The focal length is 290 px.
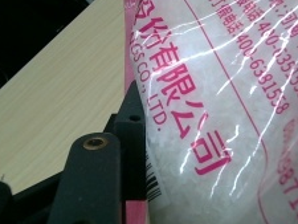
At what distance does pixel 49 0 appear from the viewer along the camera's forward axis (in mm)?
1613

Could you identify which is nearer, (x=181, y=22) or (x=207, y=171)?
(x=207, y=171)

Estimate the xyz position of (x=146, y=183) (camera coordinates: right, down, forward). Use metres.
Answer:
(0.000, 0.020, 0.084)

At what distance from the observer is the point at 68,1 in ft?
5.552

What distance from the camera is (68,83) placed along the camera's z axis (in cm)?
37.3

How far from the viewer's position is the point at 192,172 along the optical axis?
0.077 m

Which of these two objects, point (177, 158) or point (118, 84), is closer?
point (177, 158)

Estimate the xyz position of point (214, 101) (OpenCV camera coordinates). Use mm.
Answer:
(19, -3, 82)

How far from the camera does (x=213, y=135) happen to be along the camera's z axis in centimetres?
7.9

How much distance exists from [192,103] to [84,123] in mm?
233

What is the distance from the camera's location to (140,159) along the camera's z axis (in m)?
0.085

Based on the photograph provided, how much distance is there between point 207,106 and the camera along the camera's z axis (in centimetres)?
8.2

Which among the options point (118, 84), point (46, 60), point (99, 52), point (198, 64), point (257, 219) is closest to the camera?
point (257, 219)

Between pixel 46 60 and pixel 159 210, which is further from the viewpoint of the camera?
pixel 46 60

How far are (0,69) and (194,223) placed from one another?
6.333ft

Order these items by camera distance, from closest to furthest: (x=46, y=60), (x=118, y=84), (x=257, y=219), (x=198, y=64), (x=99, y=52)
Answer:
1. (x=257, y=219)
2. (x=198, y=64)
3. (x=118, y=84)
4. (x=99, y=52)
5. (x=46, y=60)

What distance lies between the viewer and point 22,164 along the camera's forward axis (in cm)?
33.0

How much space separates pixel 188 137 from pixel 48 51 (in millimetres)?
441

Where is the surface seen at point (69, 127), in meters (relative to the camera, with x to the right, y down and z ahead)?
(-0.082, 0.016, 0.315)

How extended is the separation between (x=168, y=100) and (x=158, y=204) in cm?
3.0

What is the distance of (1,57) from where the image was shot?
1740mm
